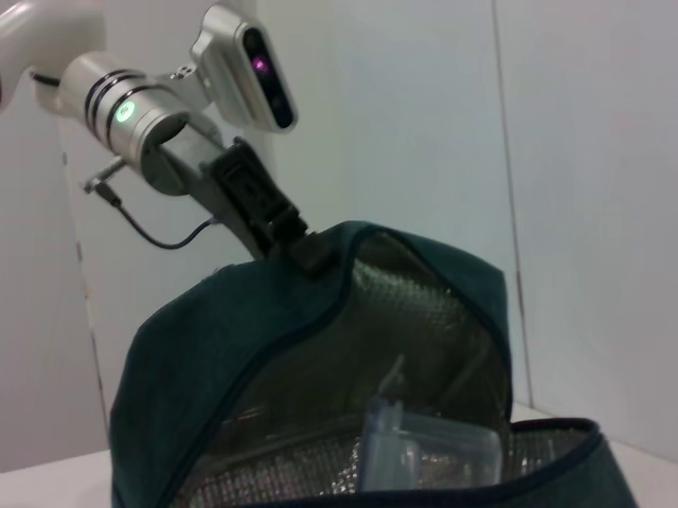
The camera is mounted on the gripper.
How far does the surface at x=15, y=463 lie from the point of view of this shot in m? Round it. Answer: Estimated at 1.32 m.
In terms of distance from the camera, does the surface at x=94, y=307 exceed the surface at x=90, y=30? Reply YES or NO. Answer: YES
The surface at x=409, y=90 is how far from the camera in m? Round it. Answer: Maybe 0.73 m.
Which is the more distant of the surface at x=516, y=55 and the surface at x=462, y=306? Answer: The surface at x=516, y=55, by depth.
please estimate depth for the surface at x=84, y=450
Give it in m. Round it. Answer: It's roughly 1.37 m from the lens.
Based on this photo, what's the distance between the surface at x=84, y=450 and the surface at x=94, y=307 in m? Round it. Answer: It comes to 0.30 m.
